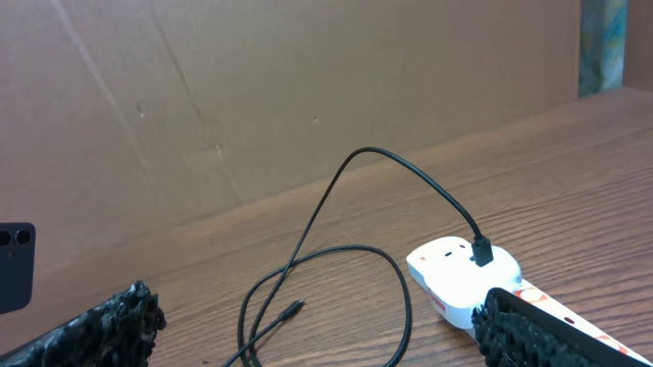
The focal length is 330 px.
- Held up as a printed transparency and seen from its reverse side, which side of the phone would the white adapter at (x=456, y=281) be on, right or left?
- left
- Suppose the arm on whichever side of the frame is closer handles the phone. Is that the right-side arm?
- no
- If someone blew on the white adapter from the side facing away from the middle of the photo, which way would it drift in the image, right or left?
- left
